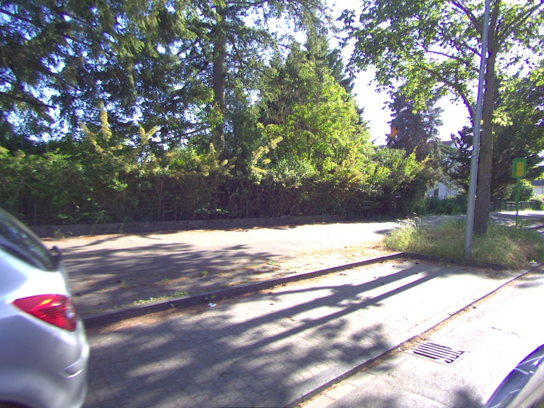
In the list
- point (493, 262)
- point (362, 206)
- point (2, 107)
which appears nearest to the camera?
point (493, 262)

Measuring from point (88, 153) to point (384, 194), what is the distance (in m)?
12.6

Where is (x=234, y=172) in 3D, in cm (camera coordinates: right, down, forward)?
(-130, -104, 1162)

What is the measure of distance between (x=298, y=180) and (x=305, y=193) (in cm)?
75

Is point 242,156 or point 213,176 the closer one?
point 213,176

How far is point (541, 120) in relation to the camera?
25.3 meters

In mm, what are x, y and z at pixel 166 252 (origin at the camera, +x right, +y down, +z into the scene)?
(-1968, 873, 6177)

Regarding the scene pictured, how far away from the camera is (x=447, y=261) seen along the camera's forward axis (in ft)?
24.9

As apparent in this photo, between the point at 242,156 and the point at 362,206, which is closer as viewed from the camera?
the point at 242,156

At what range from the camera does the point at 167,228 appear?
9.17m

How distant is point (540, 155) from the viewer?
29.2m

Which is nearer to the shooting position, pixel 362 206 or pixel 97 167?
pixel 97 167

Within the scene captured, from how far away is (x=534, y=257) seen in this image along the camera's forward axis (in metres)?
8.92

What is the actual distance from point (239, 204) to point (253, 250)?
14.7 feet

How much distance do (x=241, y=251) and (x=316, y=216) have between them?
282 inches

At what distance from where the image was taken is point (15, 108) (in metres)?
11.7

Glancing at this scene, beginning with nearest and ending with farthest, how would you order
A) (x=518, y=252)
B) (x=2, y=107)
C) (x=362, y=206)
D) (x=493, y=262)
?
(x=493, y=262)
(x=518, y=252)
(x=2, y=107)
(x=362, y=206)

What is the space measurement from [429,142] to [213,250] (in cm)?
3704

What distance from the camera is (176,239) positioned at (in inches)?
298

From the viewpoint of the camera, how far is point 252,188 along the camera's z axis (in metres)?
12.7

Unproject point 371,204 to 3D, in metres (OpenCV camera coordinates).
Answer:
(4.46, 0.04, 15.55)

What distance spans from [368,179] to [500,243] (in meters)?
8.29

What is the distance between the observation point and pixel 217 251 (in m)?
6.58
